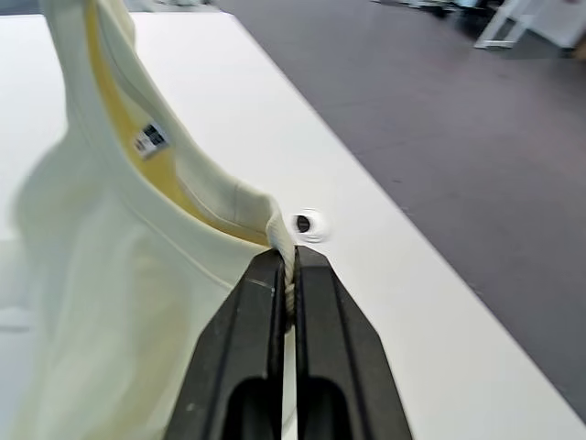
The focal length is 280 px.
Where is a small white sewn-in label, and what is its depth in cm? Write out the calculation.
Location: (151, 141)
Edge pixels: (142, 129), (156, 151)
Apparent span = √((156 - 142)² + (151 - 129)²) = 26 px
Physical span ≈ 1.2 cm
Depth = focal length × physical span / apparent span = 280 × 1.2 / 26 = 12.9 cm
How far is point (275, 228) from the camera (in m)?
0.089
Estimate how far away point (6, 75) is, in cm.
42.4
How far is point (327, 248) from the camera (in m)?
0.353
